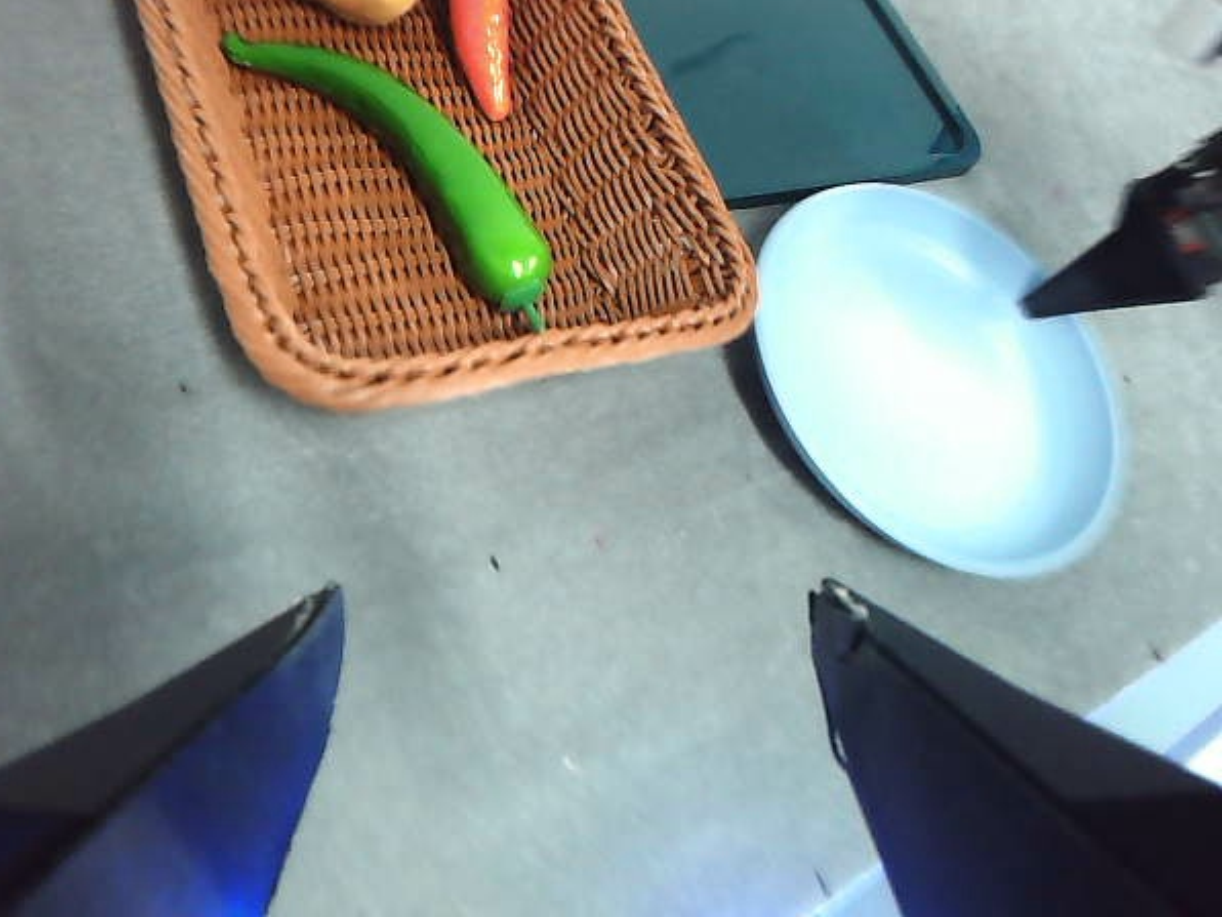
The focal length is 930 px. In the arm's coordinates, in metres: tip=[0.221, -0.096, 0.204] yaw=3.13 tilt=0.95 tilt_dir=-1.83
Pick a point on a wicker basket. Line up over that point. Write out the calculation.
Wicker basket: at (208, 220)
Spot straight below the gripper: (376, 847)
Offset right in the image ≈ -0.080 m
Offset up in the image ≈ 0.164 m
Image right, in the arm's axes = (cos(yaw), sin(yaw)) = (cos(3.13), sin(3.13)) = (-1.000, 0.012)
Image up, in the arm's axes = (-sin(yaw), cos(yaw)) = (-0.012, -1.000)
Move = offset right · image right + offset up · image up = -0.080 · (-1.000, 0.012) + 0.164 · (-0.012, -1.000) = (0.078, -0.165) m
Target = tip + move = (0.221, -0.096) + (0.078, -0.165) = (0.299, -0.261) m
Length of the move = √(0.078² + (-0.165)²) = 0.183 m
Lined up already (within 0.02 m)? 0.183 ≥ 0.02, so no
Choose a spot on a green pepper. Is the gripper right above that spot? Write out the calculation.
Green pepper: at (413, 161)
Spot straight below the gripper: (376, 847)
Offset right in the image ≈ -0.019 m (measured in the arm's xy plane; from this camera angle, the point appears right of the landing spot)
Offset up in the image ≈ 0.240 m
Image right, in the arm's axes = (cos(yaw), sin(yaw)) = (cos(3.13), sin(3.13)) = (-1.000, 0.012)
Image up, in the arm's axes = (-sin(yaw), cos(yaw)) = (-0.012, -1.000)
Move = offset right · image right + offset up · image up = -0.019 · (-1.000, 0.012) + 0.240 · (-0.012, -1.000) = (0.016, -0.240) m
Target = tip + move = (0.221, -0.096) + (0.016, -0.240) = (0.237, -0.336) m
Length of the move = √(0.016² + (-0.240)²) = 0.241 m
Lined up (within 0.02 m)? 0.241 ≥ 0.02, so no
